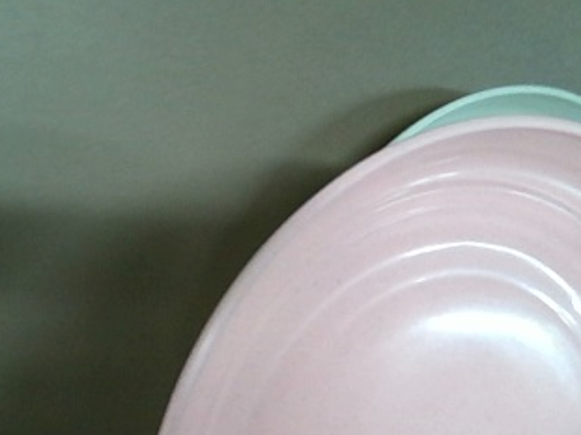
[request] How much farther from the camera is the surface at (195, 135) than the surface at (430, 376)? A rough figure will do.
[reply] Just about 8 cm.
